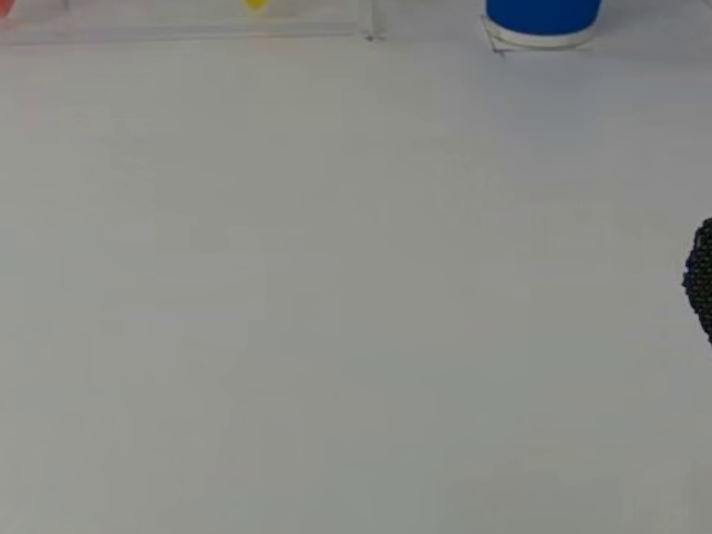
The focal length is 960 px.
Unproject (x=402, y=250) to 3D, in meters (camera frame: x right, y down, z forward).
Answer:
(0.017, -0.006, 0.370)

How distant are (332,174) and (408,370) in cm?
12.6

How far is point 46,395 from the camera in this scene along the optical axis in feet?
0.98

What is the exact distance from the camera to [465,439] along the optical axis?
0.959 feet

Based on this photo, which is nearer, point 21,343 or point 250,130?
point 21,343

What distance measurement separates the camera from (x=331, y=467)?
11.06 inches

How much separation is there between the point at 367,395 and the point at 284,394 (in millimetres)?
27

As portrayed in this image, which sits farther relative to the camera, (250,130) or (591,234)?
(250,130)

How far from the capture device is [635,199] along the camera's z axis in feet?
1.33

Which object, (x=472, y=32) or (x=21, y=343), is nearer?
(x=21, y=343)

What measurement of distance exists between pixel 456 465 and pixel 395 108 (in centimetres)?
22.5

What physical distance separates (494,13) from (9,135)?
26.3 cm

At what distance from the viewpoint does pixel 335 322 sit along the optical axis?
334 millimetres

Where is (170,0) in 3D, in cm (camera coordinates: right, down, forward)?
(-11.1, -15.7, 55.9)

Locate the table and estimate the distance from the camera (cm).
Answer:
(249,344), 32.4 cm

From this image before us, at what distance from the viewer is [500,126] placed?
45.2 centimetres

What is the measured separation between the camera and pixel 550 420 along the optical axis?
300 millimetres

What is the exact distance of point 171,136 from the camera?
1.437 ft
